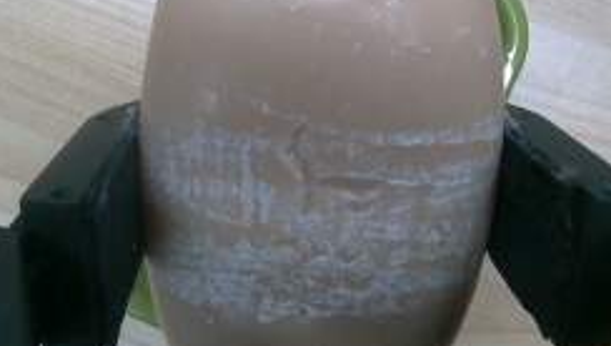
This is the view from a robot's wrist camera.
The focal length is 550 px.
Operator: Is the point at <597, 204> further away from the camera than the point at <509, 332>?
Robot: no
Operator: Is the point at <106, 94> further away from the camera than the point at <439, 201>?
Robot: yes
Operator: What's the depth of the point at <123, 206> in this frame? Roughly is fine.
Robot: I'd say 0.07 m.
